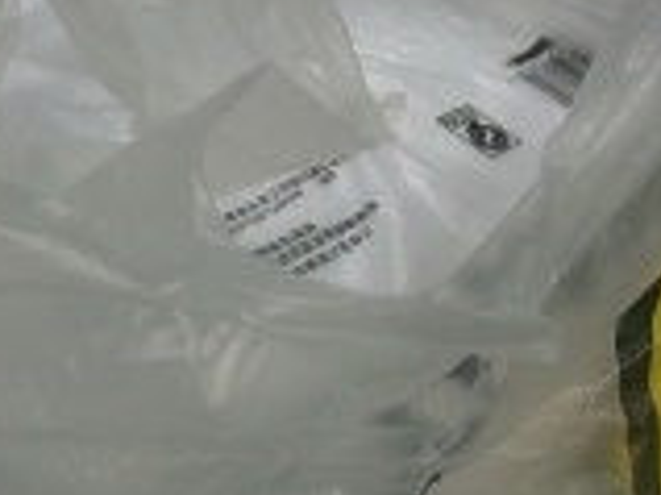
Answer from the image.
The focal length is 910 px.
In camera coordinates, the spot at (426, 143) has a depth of 10 in.
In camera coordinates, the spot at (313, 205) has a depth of 9 in.
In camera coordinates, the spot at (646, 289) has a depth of 7 in.
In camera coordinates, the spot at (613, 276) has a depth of 6 in.
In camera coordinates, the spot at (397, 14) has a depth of 12 in.
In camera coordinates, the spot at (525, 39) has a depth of 12 in.
